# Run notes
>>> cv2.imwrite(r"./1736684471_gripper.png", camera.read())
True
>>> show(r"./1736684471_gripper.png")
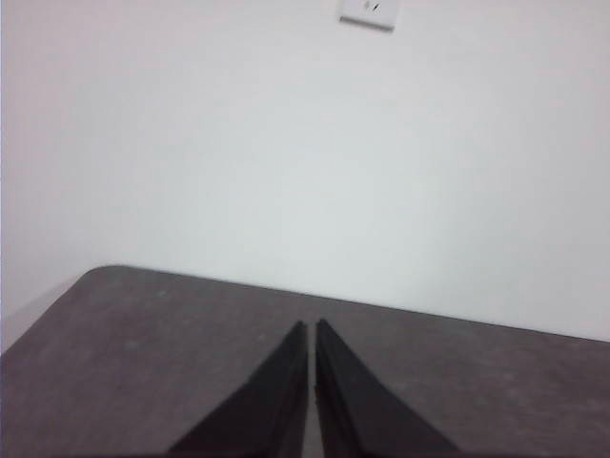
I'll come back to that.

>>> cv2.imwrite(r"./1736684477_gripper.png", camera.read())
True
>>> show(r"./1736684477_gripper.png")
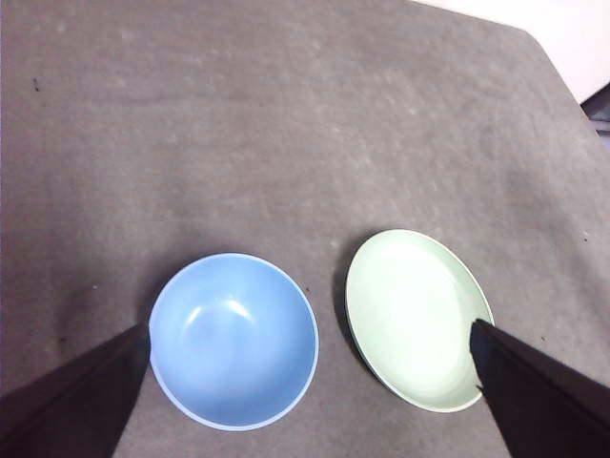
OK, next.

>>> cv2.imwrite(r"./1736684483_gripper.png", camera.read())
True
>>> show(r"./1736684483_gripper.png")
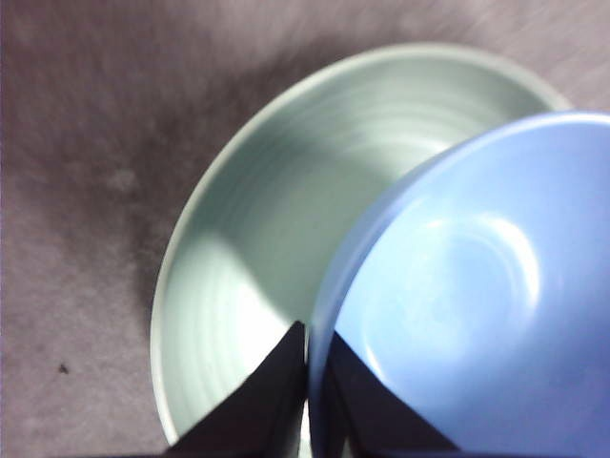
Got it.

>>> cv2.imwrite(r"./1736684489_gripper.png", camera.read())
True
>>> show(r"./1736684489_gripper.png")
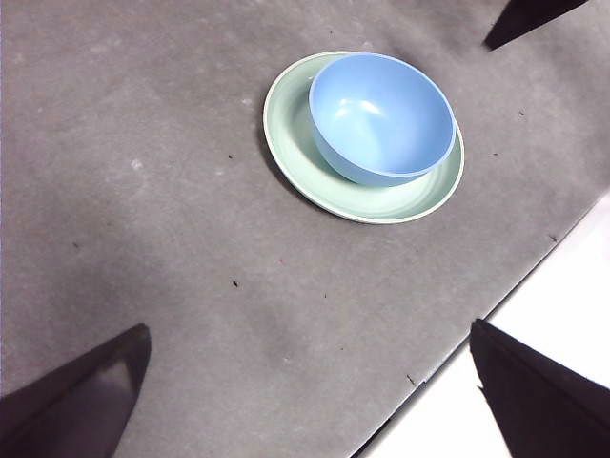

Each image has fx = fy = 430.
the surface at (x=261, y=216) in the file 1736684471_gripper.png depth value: 76.2 cm
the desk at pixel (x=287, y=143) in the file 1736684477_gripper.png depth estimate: 52.9 cm
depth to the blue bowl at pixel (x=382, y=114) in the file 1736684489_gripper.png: 44.2 cm
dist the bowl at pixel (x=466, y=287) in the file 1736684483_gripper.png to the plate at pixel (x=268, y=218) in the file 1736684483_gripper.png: 7.9 cm
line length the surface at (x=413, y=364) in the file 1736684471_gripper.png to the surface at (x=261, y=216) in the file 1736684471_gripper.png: 35.1 cm
